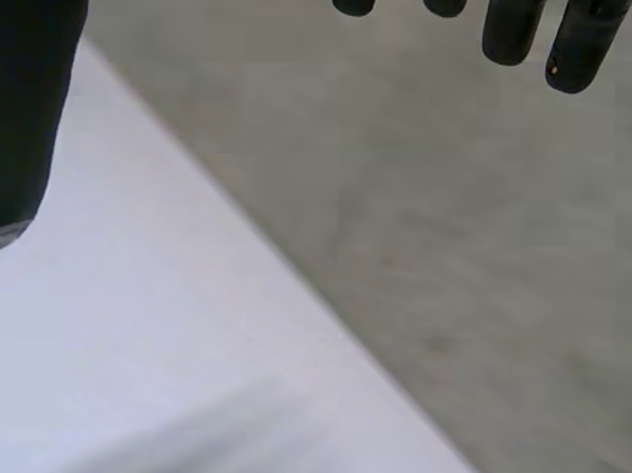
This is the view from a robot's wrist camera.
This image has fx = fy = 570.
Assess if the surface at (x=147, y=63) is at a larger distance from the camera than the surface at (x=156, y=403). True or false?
True
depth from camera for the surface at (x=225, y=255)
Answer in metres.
0.615
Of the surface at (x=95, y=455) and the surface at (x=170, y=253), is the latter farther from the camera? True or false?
True
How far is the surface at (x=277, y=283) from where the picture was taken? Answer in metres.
0.644
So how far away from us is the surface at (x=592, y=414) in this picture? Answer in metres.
0.547
